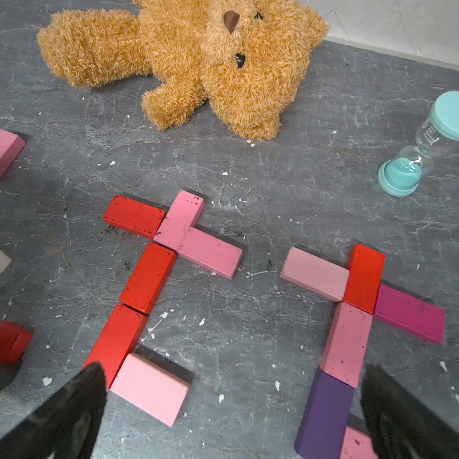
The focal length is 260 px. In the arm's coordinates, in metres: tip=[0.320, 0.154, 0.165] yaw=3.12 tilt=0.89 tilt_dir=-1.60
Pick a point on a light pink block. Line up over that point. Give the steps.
Light pink block: at (146, 386)
Where the gripper would land: (237, 364)
Gap right in the image ≈ -0.076 m
Gap up in the image ≈ -0.015 m
Image right, in the arm's axes = (cos(yaw), sin(yaw)) = (cos(3.12), sin(3.12)) = (-1.000, 0.022)
Image up, in the arm's axes = (-sin(yaw), cos(yaw)) = (-0.022, -1.000)
Move = gap right · image right + gap up · image up = -0.076 · (-1.000, 0.022) + (-0.015) · (-0.022, -1.000) = (0.076, 0.013) m
Goal = tip + move = (0.320, 0.154) + (0.076, 0.013) = (0.396, 0.167) m
Length of the move = √(0.076² + 0.013²) = 0.077 m
Lined up before the move (within 0.02 m)? 0.077 ≥ 0.02, so no
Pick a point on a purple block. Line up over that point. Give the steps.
Purple block: at (318, 443)
Where the gripper would land: (237, 364)
Gap right in the image ≈ 0.064 m
Gap up in the image ≈ -0.051 m
Image right, in the arm's axes = (cos(yaw), sin(yaw)) = (cos(3.12), sin(3.12)) = (-1.000, 0.022)
Image up, in the arm's axes = (-sin(yaw), cos(yaw)) = (-0.022, -1.000)
Move = gap right · image right + gap up · image up = 0.064 · (-1.000, 0.022) + (-0.051) · (-0.022, -1.000) = (-0.063, 0.052) m
Goal = tip + move = (0.320, 0.154) + (-0.063, 0.052) = (0.257, 0.206) m
Length of the move = √((-0.063)² + 0.052²) = 0.082 m
Lined up before the move (within 0.02 m)? 0.082 ≥ 0.02, so no
